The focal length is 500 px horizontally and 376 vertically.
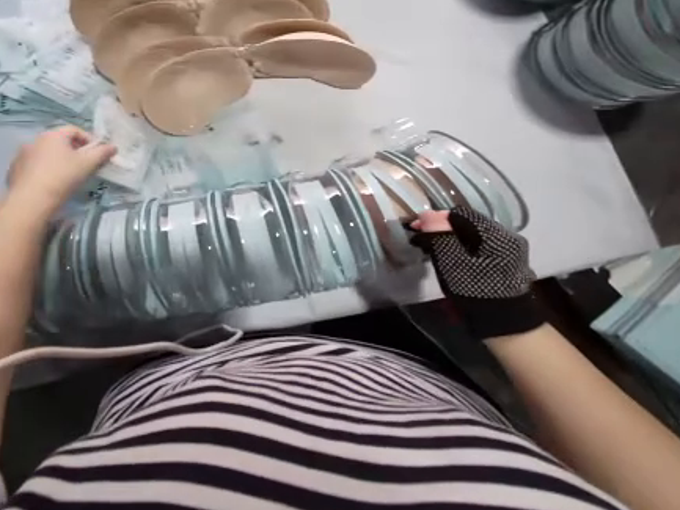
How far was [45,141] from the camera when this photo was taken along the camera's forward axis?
1.355 feet

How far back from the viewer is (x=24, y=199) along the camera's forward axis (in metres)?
0.385

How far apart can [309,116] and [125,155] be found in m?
0.228

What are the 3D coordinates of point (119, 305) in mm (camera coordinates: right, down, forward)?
(-212, 63, 487)

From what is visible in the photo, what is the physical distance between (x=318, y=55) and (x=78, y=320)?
443 millimetres

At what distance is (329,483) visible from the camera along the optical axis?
0.231 m

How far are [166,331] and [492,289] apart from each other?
0.390 m

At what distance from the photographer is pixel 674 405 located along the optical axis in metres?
0.847

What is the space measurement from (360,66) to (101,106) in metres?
0.296

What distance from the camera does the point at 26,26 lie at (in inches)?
19.60

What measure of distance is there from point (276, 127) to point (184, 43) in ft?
0.554

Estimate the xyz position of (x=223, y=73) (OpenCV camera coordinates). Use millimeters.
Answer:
(-129, -269, 508)

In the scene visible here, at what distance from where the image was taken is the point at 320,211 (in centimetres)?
48.1

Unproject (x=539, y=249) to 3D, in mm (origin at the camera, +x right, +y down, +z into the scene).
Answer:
(255, -18, 713)

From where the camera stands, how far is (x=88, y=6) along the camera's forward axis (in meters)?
0.440

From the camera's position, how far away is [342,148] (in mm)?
588

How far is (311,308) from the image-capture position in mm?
643
